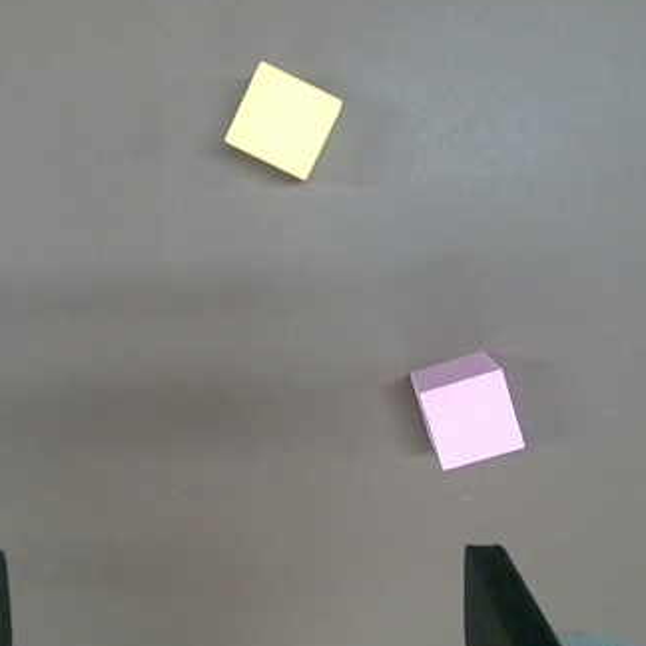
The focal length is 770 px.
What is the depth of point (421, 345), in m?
0.599
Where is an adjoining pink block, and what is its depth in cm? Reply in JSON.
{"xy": [463, 395], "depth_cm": 53.9}
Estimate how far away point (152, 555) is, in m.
0.631
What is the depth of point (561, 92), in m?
0.570
